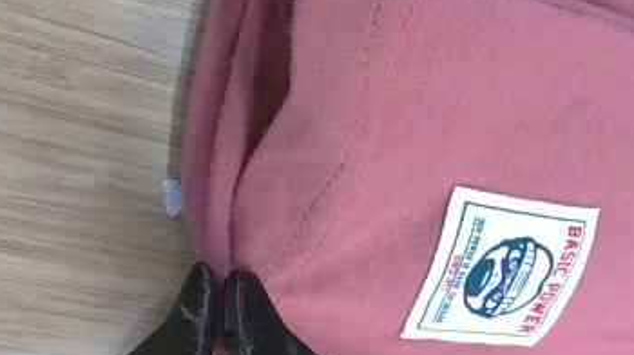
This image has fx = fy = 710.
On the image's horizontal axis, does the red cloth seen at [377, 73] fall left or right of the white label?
left

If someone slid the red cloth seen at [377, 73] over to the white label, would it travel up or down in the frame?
down

